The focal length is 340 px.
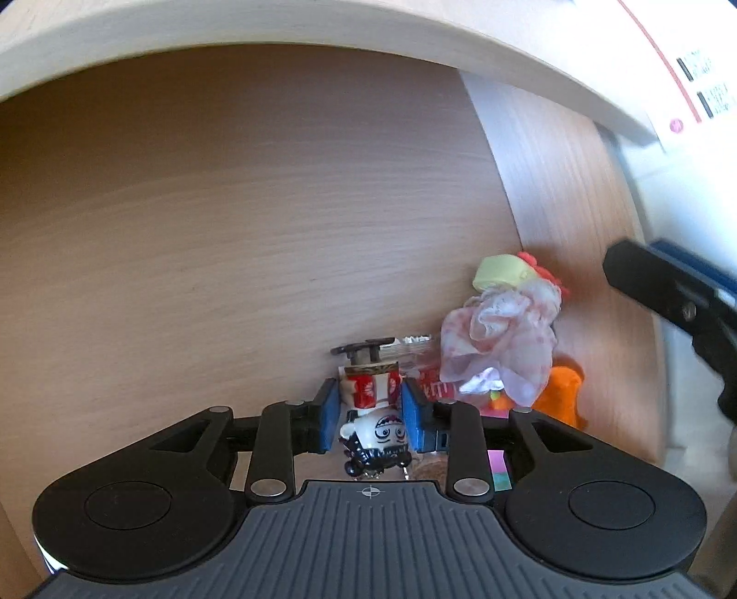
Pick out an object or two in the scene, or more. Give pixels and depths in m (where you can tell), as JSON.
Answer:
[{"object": "red snack packet", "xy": [433, 389]}, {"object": "pink cloth", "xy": [502, 336]}, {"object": "open wooden drawer", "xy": [230, 253], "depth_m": 0.162}, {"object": "orange toy", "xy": [564, 391], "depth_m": 0.212}, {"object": "small toy figurine", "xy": [371, 391], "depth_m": 0.138}, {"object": "yellow-green toy", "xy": [500, 272]}]

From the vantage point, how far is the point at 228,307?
0.159m

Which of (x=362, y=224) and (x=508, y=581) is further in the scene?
(x=362, y=224)

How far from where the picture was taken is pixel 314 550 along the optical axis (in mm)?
44

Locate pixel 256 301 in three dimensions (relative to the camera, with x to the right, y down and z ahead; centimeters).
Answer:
(-5.6, -0.3, 16.6)

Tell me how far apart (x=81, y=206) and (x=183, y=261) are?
7.1 cm

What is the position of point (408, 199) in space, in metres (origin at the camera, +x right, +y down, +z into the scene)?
(0.026, -0.070, 0.212)

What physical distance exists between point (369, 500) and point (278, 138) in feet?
0.626

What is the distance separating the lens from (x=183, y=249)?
152mm

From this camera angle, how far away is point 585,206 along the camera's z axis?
0.207 m

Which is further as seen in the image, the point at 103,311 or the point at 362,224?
the point at 362,224

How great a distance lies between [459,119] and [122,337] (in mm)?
280

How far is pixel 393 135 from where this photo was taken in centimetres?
21.5

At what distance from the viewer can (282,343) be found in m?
0.169

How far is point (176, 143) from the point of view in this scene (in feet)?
0.499

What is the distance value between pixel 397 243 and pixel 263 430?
5.82 inches

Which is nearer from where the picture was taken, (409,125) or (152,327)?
(152,327)

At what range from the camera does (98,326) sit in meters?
0.129
